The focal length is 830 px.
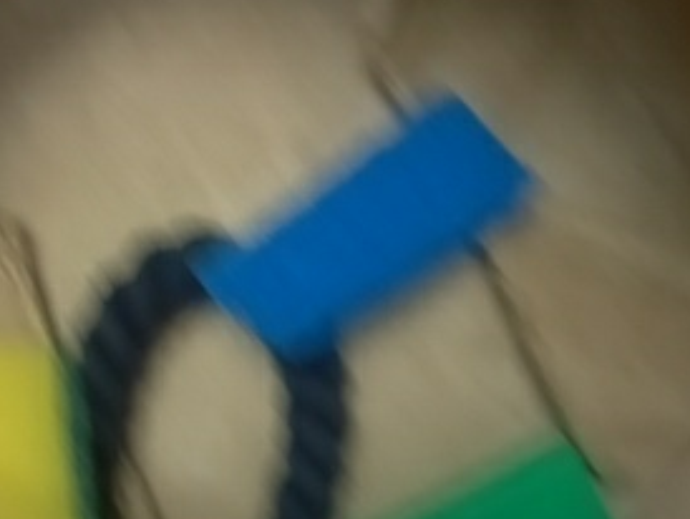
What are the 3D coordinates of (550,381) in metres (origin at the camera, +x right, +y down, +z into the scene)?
(0.049, 0.029, 0.205)

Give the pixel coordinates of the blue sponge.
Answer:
(361, 230)

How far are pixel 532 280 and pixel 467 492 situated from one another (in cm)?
5.3

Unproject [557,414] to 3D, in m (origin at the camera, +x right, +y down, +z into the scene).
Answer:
(0.052, 0.037, 0.205)

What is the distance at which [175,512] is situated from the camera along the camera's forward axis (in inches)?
7.74

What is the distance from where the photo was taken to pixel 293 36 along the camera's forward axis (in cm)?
21.1

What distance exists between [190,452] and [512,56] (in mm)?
123

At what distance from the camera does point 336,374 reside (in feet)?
0.644

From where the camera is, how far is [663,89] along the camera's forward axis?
0.706ft

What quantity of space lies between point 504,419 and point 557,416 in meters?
0.013

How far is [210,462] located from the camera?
0.199 meters

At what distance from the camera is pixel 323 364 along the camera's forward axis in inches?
7.67

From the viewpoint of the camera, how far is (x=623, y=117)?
0.215 meters

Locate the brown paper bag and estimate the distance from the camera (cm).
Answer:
(640, 84), 21.6 cm

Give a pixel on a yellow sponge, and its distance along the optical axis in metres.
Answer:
[8, 477], 0.153 metres

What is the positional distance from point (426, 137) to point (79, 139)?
84 millimetres

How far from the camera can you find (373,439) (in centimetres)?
20.2
